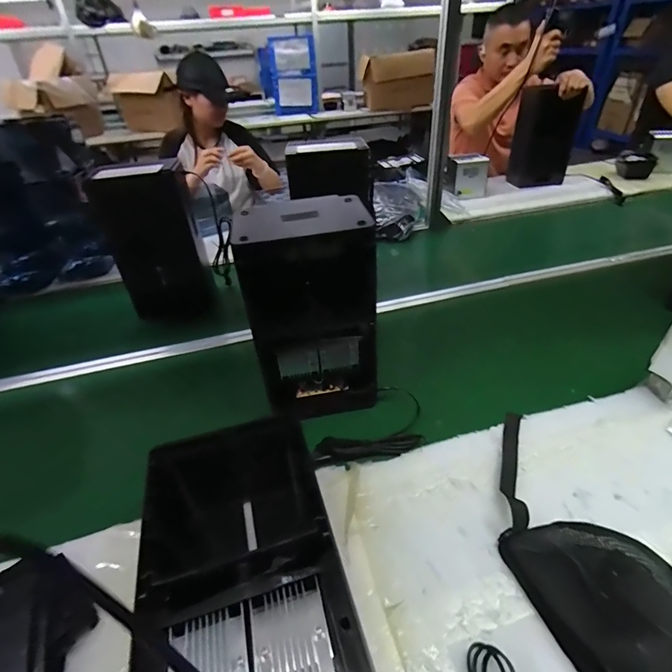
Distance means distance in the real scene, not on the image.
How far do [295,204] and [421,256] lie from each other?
90.9 centimetres

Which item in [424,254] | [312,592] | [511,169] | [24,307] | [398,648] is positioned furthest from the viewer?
[511,169]

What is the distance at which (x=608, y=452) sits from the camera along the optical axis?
62.1 centimetres

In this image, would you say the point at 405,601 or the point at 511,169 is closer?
the point at 405,601

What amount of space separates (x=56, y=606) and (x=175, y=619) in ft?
0.658

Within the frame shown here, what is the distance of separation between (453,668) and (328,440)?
33.4 centimetres

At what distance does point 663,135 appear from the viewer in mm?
1809

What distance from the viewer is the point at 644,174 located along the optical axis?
1.768 m

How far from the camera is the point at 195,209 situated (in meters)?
1.437

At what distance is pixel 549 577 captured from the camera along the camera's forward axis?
0.464 meters

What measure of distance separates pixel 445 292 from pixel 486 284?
0.113 metres

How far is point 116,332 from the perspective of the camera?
110.4 cm

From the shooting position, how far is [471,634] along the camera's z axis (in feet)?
1.475

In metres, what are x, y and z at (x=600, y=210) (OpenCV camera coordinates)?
(1.057, -0.500, 1.578)

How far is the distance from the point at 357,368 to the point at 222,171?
1.246 metres

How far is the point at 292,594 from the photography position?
0.390 meters

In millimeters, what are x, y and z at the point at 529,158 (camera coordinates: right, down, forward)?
(820, -749, 1671)

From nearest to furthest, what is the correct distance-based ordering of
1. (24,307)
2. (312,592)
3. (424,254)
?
(312,592) < (24,307) < (424,254)

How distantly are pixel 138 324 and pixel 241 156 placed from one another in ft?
2.544

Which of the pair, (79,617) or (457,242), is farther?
(457,242)

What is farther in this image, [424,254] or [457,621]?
[424,254]

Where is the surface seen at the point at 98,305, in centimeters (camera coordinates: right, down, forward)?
(-65.7, -8.3, 109.5)

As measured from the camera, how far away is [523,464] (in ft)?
2.009
